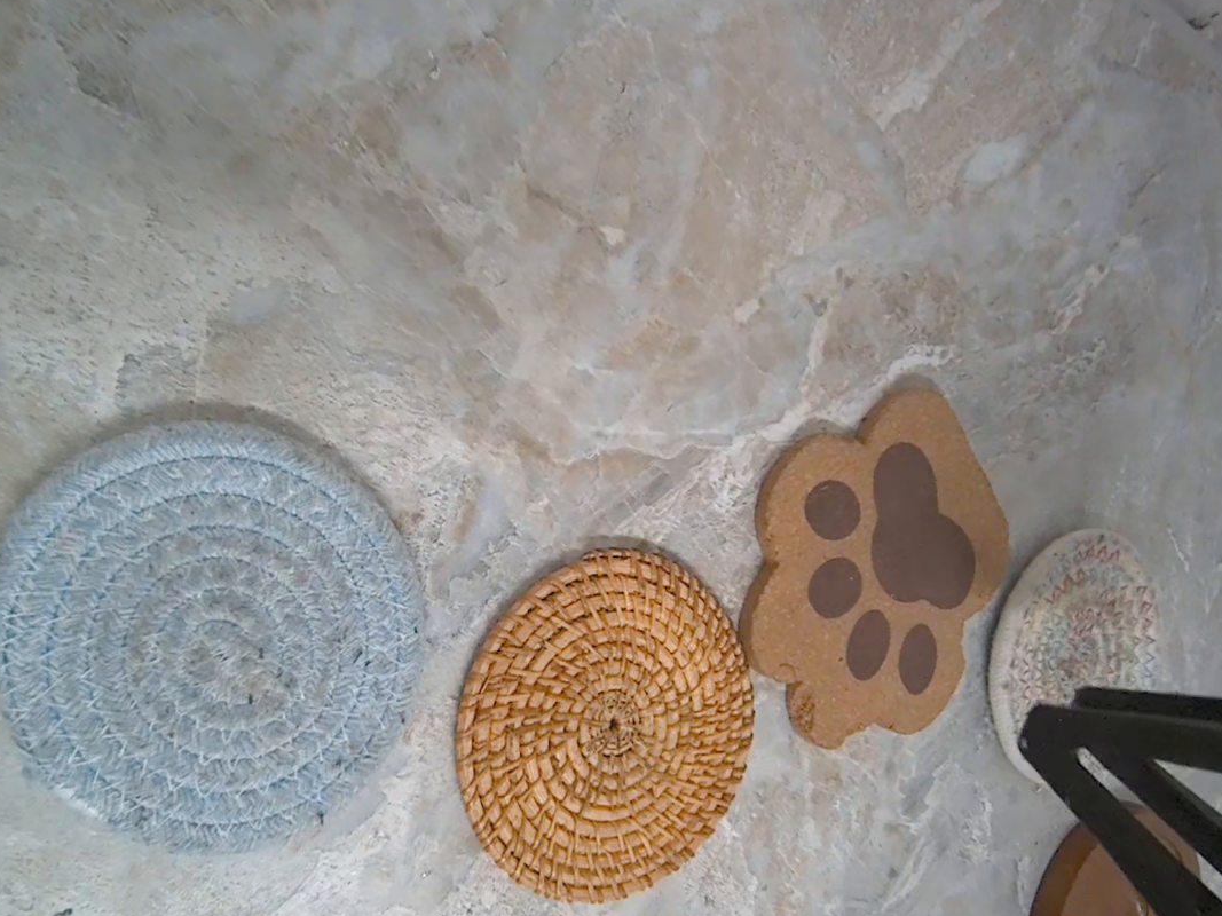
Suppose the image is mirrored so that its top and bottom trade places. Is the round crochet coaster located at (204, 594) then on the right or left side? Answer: left
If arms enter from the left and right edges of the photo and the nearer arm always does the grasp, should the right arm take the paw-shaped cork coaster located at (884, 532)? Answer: yes
